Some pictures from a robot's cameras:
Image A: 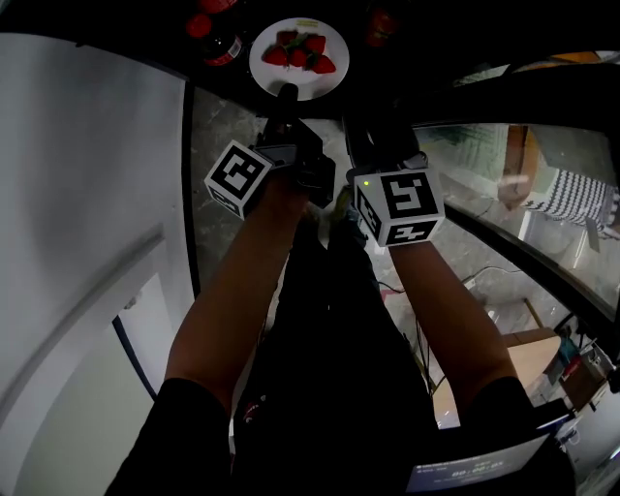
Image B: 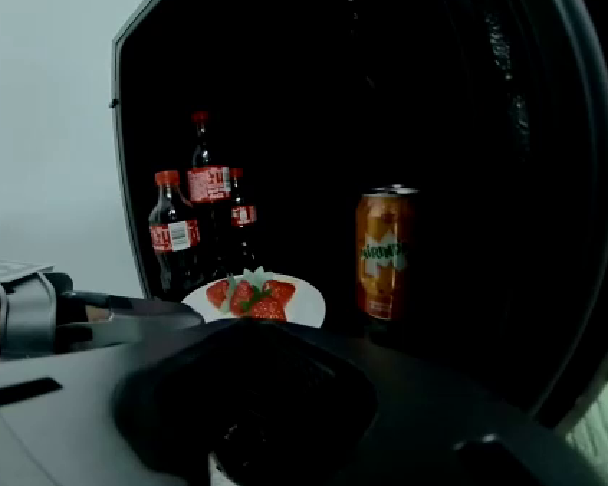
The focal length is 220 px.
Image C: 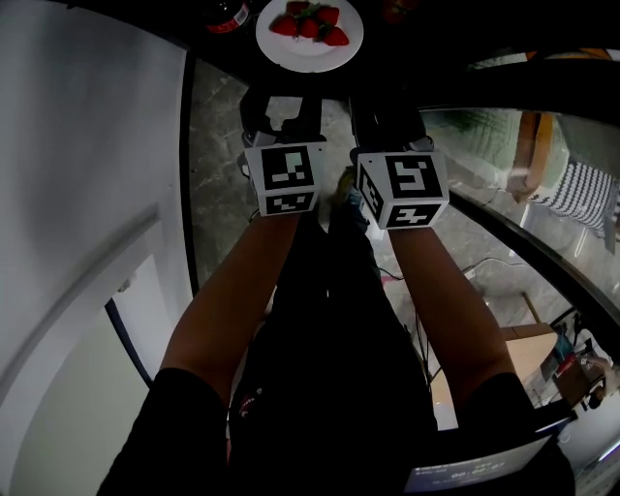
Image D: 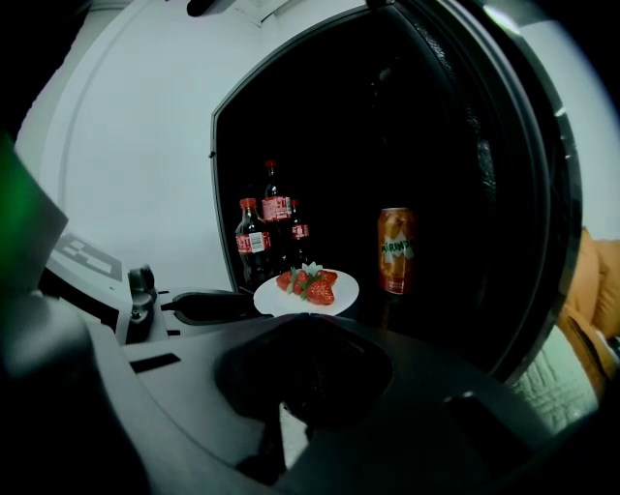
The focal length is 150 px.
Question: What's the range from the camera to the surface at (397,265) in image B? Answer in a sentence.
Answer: Seen from the camera, the surface at (397,265) in image B lies at a depth of 17.5 centimetres.

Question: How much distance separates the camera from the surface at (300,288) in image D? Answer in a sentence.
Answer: The distance between the lens and the surface at (300,288) in image D is 19.3 centimetres.

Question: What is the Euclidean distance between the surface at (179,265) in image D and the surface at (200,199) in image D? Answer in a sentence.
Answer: The Euclidean distance from the surface at (179,265) in image D to the surface at (200,199) in image D measures 26.1 centimetres.

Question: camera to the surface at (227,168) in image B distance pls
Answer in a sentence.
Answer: Judging by eye, the surface at (227,168) in image B is 26.5 centimetres from the camera.

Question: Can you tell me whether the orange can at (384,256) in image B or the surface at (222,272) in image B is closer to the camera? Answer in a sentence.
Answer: Of the orange can at (384,256) in image B and the surface at (222,272) in image B, the shallower in depth is the orange can at (384,256) in image B.

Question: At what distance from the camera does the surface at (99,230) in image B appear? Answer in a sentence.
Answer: The depth of the surface at (99,230) in image B is 40.1 centimetres.

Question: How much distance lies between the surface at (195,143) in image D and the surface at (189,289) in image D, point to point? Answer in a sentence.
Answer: The surface at (195,143) in image D and the surface at (189,289) in image D are 57.8 centimetres apart.

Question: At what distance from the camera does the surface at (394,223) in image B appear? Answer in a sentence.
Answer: The scene depth at the surface at (394,223) in image B is 16.6 centimetres.

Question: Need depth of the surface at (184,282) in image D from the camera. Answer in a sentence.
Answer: The estimated depth of the surface at (184,282) in image D from the camera is 44.3 centimetres.

